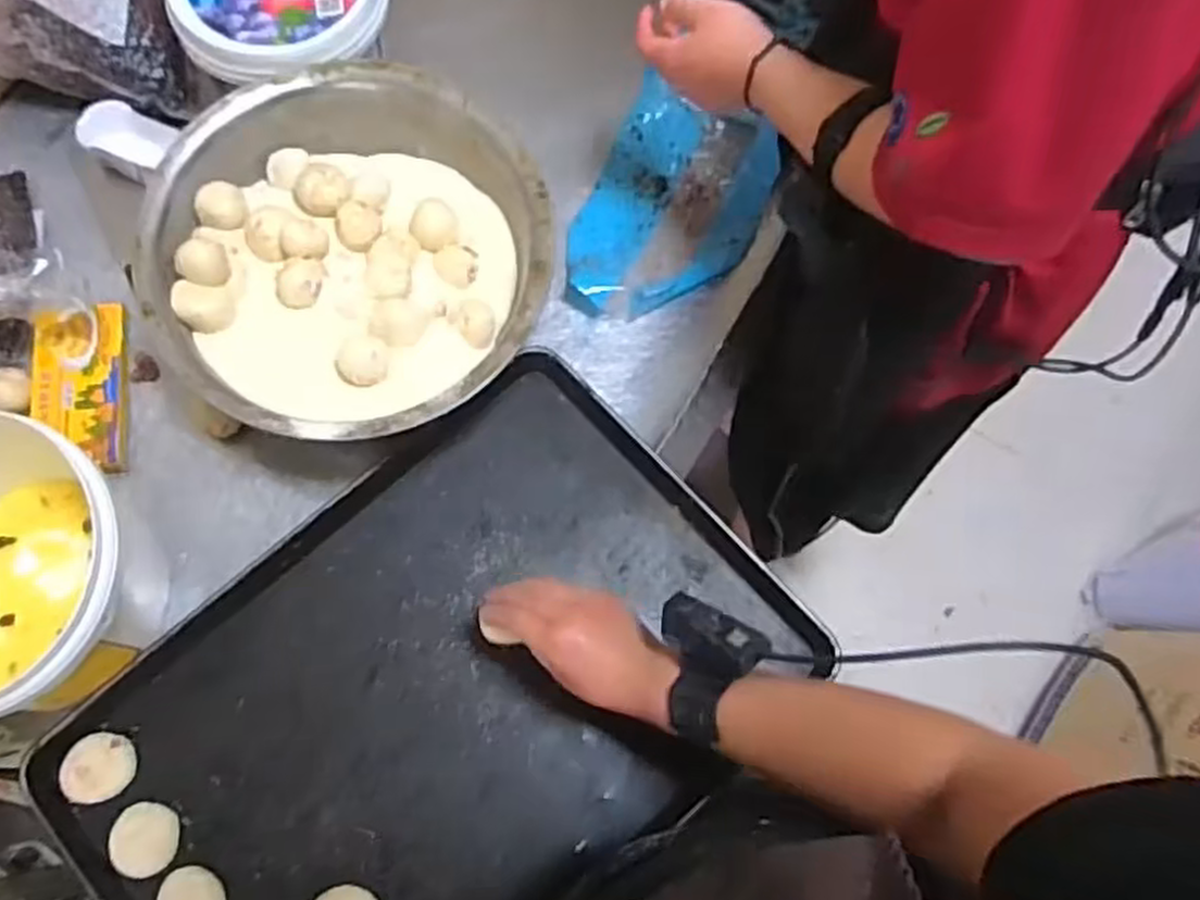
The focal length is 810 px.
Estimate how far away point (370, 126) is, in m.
0.693
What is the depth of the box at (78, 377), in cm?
77.5
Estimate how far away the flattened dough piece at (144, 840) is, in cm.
69.1
